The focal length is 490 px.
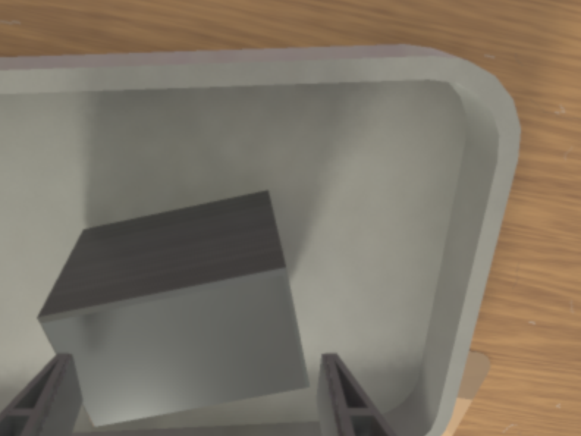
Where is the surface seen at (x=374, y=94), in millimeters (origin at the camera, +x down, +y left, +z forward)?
(-40, -27, 164)

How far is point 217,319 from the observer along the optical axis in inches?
5.11

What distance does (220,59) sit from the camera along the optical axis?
0.14 metres

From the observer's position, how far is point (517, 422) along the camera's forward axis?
251mm

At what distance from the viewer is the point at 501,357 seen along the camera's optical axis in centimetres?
22.9

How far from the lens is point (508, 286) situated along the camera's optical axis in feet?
0.69

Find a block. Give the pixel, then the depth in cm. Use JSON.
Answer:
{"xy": [178, 311], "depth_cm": 12.7}

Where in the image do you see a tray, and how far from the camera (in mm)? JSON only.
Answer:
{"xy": [15, 181], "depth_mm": 159}

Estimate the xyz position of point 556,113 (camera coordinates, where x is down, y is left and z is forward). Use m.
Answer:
(-0.036, -0.090, 0.180)

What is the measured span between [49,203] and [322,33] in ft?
0.36

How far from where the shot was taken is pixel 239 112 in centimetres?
16.0

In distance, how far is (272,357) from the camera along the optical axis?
0.14m

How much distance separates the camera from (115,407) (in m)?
0.14
